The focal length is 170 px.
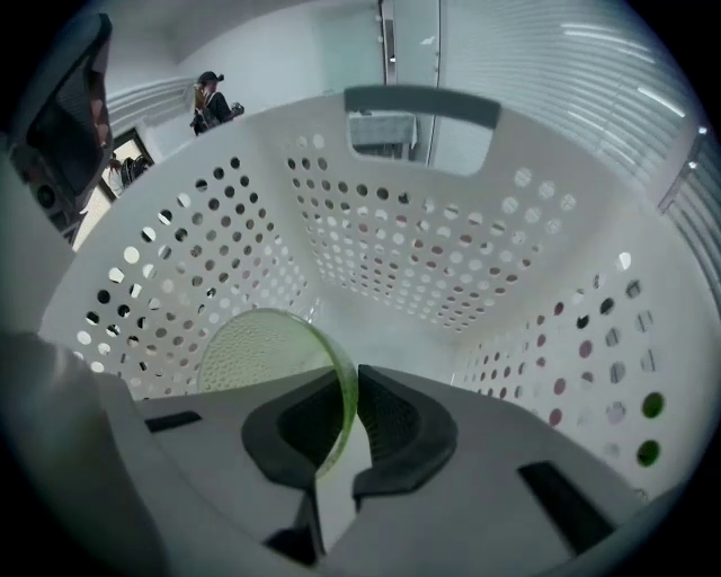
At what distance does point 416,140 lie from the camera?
111.1cm

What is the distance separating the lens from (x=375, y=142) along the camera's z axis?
1160mm

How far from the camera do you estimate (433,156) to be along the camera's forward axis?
947mm

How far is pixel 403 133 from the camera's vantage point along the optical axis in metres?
1.094

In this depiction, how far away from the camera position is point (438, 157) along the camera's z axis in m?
0.884

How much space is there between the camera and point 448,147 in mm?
743
